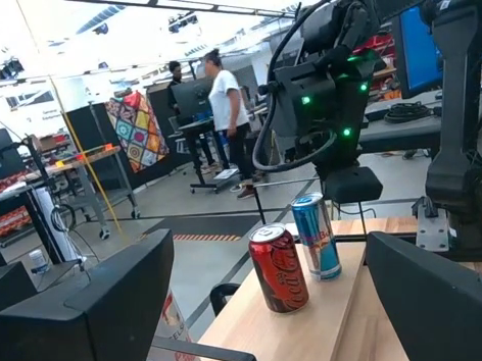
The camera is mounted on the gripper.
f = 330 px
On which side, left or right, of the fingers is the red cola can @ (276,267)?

right

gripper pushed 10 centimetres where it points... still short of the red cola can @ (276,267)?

yep

